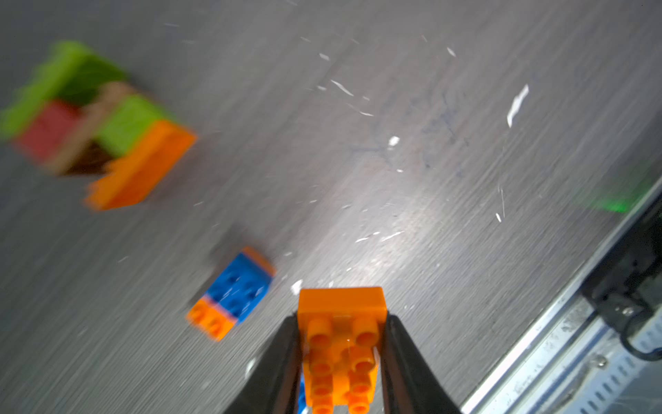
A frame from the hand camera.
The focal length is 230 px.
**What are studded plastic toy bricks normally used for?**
Building toy models

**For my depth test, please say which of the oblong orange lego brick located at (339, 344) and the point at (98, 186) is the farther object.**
The point at (98, 186).

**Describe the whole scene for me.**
A dark gripper is at the bottom of the view, with an orange toy brick at its fingers, above a scuffed grey surface. Blue and orange bricks sit nearby, and a blurry cluster of green, red, brown and orange blocks is at the upper left. Metal framing and a black part with a cable are visible on the right.

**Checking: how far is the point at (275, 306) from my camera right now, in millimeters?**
188 mm.

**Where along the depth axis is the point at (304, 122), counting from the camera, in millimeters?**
177 mm.

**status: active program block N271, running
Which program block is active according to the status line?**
The active program block is N271.

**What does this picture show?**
A gripper with an orange toy brick at its fingers over a scuffed grey surface, with more colourful bricks around.

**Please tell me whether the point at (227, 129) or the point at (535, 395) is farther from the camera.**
The point at (535, 395).

